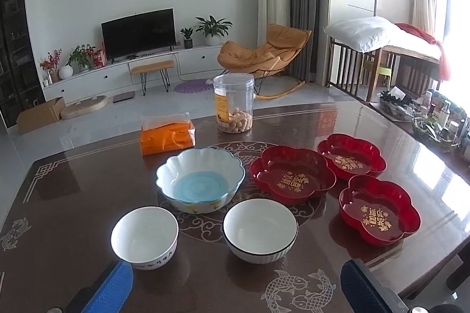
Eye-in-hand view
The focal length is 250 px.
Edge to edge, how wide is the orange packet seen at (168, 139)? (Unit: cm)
Just about 9.8 cm.
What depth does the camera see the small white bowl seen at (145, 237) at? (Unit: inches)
I'd estimate 15.5 in.
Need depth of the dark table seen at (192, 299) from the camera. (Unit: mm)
336 mm, roughly.
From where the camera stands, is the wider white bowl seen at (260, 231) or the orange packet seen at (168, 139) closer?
the wider white bowl
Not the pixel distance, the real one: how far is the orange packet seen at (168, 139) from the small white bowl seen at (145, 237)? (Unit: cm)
About 31.0 cm, straight-line.
